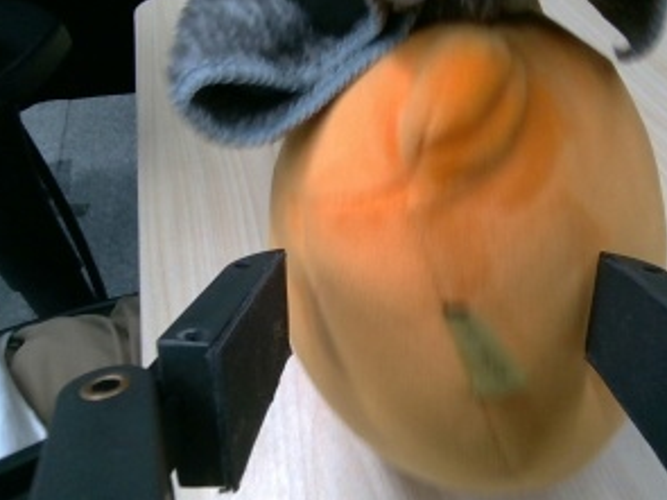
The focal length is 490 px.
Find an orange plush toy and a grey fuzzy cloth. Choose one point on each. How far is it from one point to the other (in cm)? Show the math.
Orange plush toy: at (466, 173), depth ≈ 11.0 cm
Grey fuzzy cloth: at (270, 57), depth ≈ 10.6 cm
Gap in the image plane ≈ 4.9 cm
Depth gap = 11.0 - 10.6 = 0.4 cm
Total distance = sqrt(gap in the image plane^2 + depth gap^2) = sqrt(4.9^2 + 0.4^2) = 4.9 cm
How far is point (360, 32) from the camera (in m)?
0.104
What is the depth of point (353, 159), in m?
0.113
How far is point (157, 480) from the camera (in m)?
0.049
